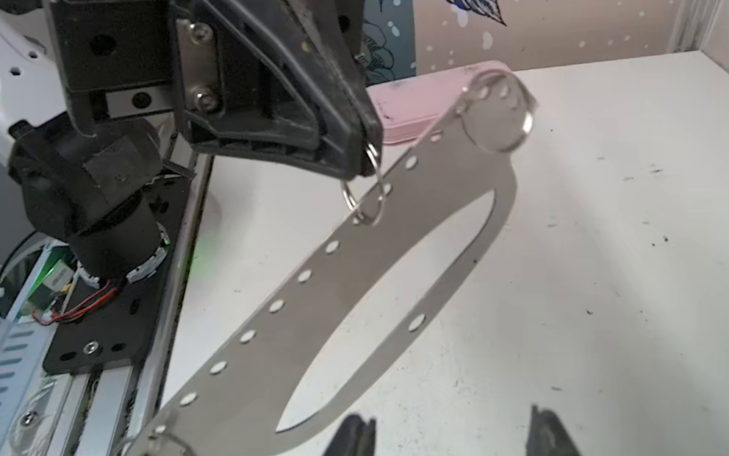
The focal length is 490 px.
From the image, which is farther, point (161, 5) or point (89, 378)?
point (89, 378)

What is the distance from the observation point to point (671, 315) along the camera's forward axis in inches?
15.55

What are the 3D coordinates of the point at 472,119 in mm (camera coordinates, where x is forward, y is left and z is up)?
(141, -32, 30)

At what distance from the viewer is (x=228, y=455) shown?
0.531ft

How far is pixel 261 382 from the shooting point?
0.15 metres

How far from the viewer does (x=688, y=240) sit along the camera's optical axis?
443mm

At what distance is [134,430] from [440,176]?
0.34m

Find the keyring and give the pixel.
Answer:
(351, 199)

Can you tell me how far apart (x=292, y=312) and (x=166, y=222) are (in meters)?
0.41

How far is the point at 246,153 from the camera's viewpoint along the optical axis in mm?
159

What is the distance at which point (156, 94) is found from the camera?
18.0 centimetres

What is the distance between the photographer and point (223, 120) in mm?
166

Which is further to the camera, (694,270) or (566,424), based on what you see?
(694,270)

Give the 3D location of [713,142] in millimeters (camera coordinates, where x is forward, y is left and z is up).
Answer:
(529, -420, 94)

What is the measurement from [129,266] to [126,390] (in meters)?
0.10

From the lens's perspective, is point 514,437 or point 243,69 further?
point 514,437

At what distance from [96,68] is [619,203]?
0.47 metres

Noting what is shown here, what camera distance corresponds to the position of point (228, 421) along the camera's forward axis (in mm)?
156
